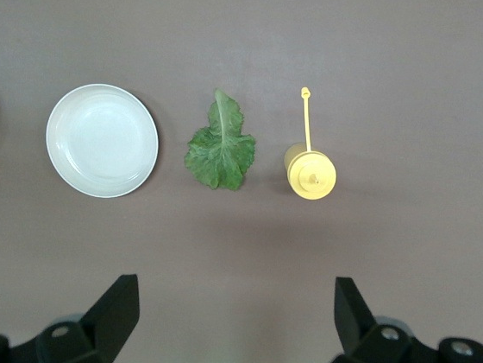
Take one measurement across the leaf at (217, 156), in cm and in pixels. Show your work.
Real size ≈ 14.1 cm
Endpoints: (204, 183), (240, 113)
Size in pixels = sqrt((240 - 204)^2 + (183 - 113)^2) = 79 px
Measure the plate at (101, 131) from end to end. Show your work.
Real size ≈ 19.8 cm
Endpoints: (101, 84), (101, 196)
Size in pixels = 196 - 84 = 112 px
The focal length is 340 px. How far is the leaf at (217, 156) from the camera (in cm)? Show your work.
Distance = focal length * real size / size in pixels = 340 * 14.1 / 79 = 60.7 cm
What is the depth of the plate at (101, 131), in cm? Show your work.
Distance = focal length * real size / size in pixels = 340 * 19.8 / 112 = 60.1 cm
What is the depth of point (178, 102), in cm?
59.0
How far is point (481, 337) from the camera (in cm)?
63.9
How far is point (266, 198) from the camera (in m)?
0.611
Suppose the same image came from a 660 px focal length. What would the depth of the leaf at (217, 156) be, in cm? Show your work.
Distance = focal length * real size / size in pixels = 660 * 14.1 / 79 = 117.8 cm
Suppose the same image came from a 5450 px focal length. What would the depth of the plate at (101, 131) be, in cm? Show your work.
Distance = focal length * real size / size in pixels = 5450 * 19.8 / 112 = 963.5 cm
